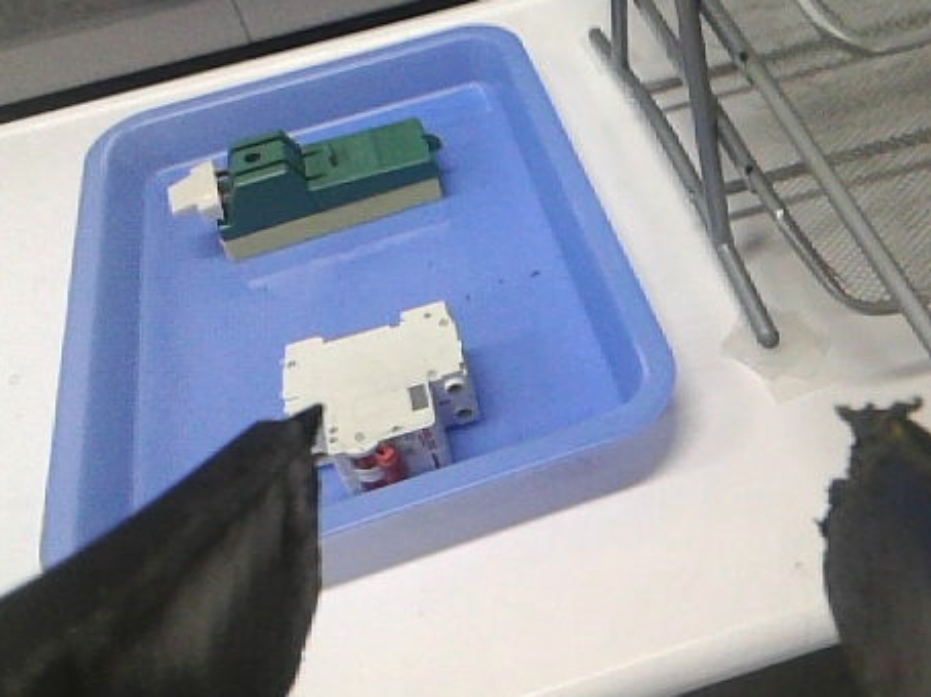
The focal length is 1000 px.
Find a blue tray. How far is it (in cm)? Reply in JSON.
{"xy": [179, 331], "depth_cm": 51.1}
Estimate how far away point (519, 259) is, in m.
0.516
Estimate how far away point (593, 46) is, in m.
0.639
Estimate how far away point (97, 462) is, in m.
0.434
